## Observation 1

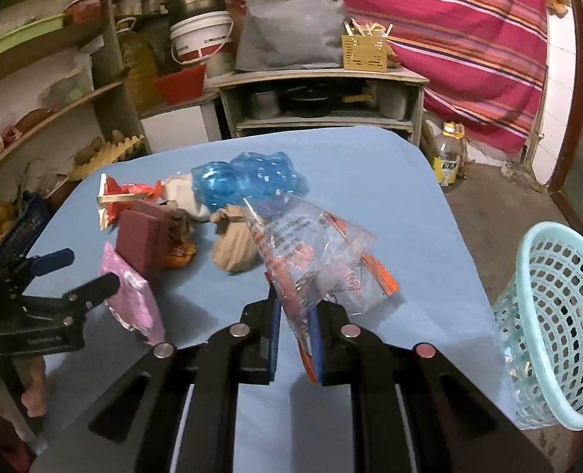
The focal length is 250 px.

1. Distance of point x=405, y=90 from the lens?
27.3 inches.
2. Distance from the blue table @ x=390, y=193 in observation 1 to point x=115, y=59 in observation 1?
41.1 inches.
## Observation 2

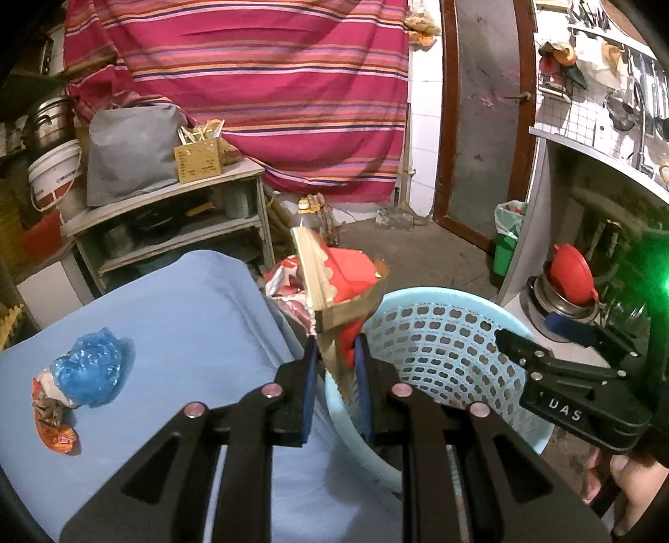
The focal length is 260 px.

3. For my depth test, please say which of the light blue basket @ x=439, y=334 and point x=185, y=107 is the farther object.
Point x=185, y=107.
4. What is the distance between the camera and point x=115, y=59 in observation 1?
22.1 inches.
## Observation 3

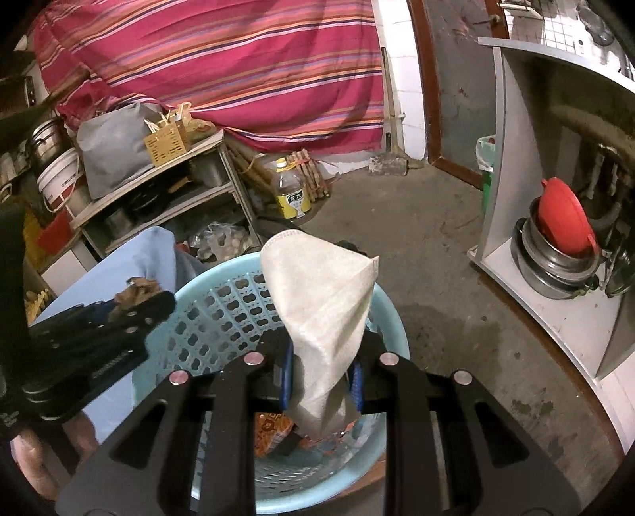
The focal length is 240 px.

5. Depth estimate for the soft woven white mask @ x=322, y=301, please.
3.4 inches.
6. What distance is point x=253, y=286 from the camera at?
11.2 inches.
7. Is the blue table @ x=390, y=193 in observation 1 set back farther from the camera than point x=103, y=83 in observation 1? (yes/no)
No.
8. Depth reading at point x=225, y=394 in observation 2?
8.5 inches.
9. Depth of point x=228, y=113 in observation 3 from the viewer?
40.2 inches.
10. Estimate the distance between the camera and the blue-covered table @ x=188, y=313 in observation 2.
12.0 inches.
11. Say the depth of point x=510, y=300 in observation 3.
25.2 inches.
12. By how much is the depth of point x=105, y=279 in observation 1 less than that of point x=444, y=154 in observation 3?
45.3 inches.
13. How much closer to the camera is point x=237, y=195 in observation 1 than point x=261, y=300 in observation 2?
5.8 inches.
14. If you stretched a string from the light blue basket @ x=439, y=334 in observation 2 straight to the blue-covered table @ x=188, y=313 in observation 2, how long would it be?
13.8 inches.
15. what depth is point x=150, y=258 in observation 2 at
35.0 inches.
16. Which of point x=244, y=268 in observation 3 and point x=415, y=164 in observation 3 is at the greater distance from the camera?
Point x=415, y=164 in observation 3.
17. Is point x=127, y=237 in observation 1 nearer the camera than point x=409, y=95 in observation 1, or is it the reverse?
Point x=127, y=237 in observation 1.
